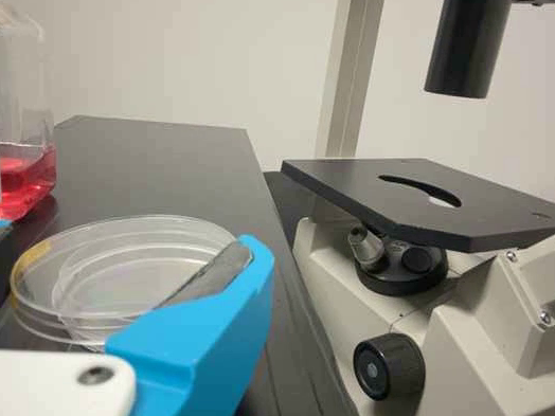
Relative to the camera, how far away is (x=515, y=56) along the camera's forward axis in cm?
56.4

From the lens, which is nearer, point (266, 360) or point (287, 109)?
point (266, 360)

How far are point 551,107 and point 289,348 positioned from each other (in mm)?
478

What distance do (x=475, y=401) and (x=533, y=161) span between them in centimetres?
35.9

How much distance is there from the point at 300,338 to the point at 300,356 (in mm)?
13

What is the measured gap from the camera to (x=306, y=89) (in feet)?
2.942

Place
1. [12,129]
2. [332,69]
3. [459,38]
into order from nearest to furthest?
[12,129]
[459,38]
[332,69]

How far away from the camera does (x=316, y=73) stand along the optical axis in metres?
0.889

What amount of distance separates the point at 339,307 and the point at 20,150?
276 mm

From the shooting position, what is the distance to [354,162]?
1.465 ft

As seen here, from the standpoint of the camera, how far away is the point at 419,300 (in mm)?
368

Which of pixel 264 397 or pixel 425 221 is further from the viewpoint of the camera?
pixel 425 221

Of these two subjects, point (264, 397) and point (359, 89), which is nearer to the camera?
point (264, 397)

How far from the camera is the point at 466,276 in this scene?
326 millimetres

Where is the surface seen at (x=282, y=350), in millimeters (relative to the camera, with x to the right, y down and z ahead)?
(2, 61, 198)

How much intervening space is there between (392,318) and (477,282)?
0.232 ft

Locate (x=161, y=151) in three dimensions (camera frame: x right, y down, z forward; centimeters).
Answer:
(-12.8, -6.2, 50.5)

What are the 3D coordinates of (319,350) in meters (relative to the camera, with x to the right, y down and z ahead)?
(0.018, 0.062, 0.201)

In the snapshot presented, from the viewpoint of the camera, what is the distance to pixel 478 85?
0.343 metres

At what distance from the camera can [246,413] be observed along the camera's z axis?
16.2cm

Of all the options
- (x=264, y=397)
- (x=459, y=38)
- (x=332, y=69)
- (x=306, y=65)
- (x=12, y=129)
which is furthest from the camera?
(x=306, y=65)

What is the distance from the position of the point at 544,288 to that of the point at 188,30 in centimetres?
75.1

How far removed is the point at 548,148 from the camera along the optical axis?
1.753 feet
